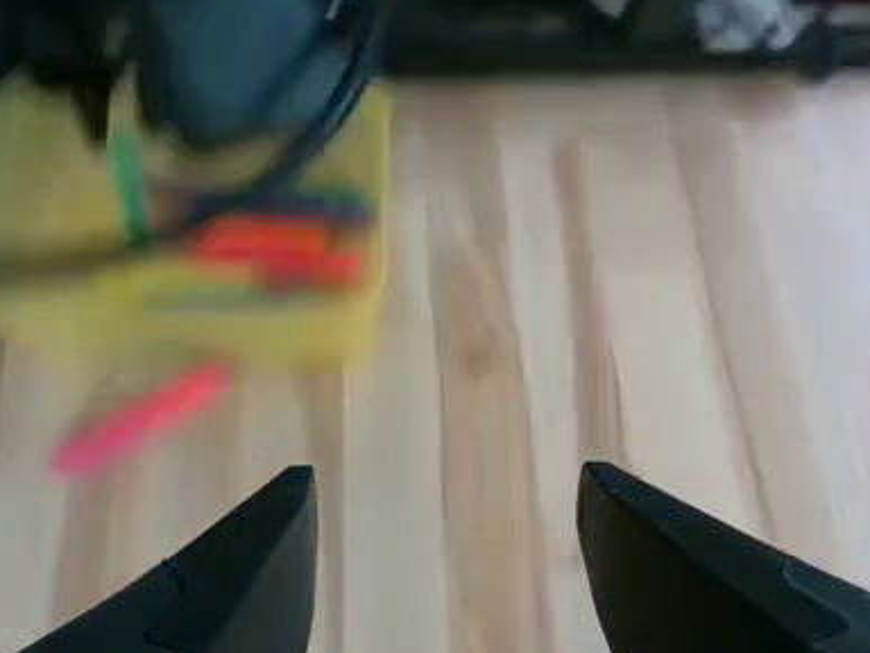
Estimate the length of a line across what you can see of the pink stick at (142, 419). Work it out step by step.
Real size ≈ 9.1 cm
Endpoints: (56, 467), (229, 373)
Apparent size = √((229 − 56)² + (467 − 373)²) = 197 px
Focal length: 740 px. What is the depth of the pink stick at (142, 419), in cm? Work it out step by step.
Depth = focal length × real size / apparent size = 740 × 9.1 / 197 = 34.2 cm
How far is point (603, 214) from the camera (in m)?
0.40
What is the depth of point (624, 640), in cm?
9.5
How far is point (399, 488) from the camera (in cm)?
33.4
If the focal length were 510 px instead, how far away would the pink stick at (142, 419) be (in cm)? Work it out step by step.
Depth = focal length × real size / apparent size = 510 × 9.1 / 197 = 23.6 cm
